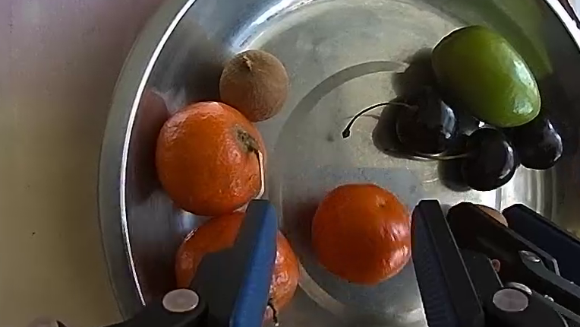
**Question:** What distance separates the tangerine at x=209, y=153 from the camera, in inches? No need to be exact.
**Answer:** 5 in

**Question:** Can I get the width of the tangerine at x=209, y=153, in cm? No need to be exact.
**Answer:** 3 cm

